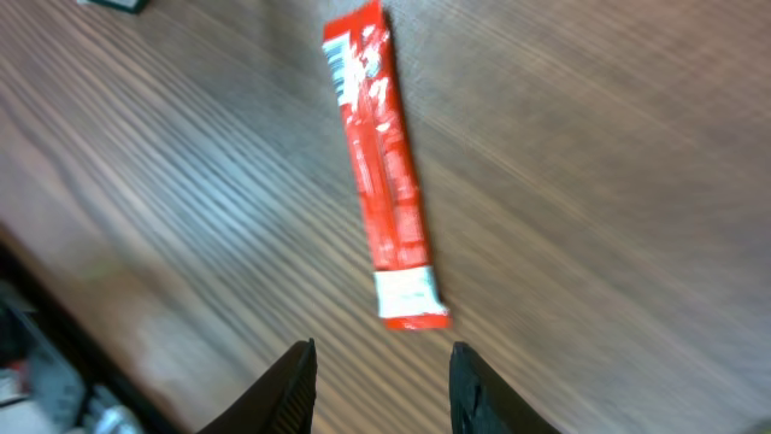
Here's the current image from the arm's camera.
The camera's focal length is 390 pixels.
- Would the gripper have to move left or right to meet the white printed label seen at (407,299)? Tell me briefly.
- Right, no doubt.
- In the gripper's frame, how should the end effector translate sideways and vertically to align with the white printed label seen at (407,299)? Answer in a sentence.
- Shift 1.2 cm right and 4.6 cm down.
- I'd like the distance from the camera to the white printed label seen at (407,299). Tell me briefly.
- Somewhere near 19.2 cm.
